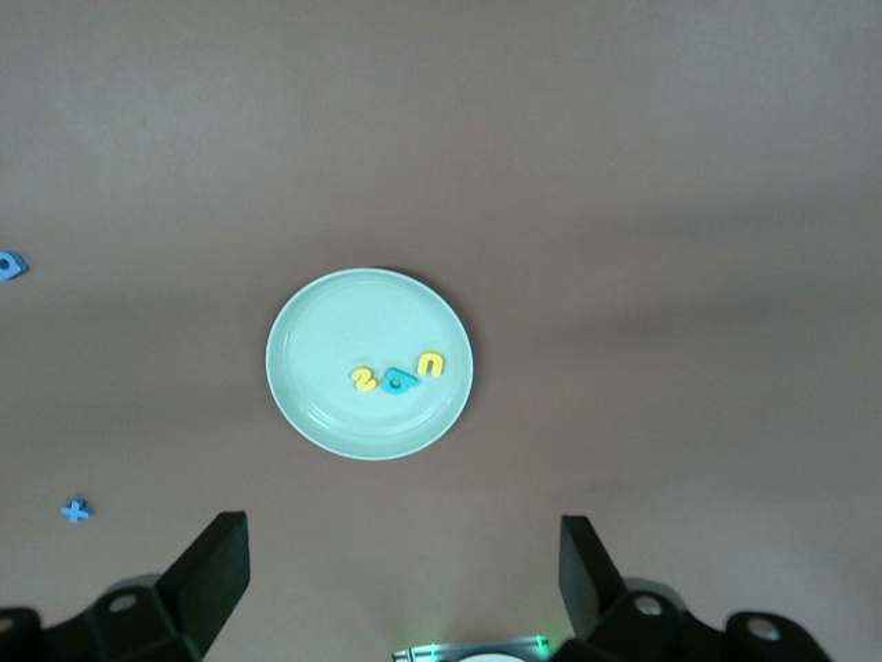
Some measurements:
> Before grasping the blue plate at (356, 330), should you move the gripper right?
no
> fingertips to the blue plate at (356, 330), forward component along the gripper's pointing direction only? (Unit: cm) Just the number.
36.4
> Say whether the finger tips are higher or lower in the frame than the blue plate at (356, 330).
lower
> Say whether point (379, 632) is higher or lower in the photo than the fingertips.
lower
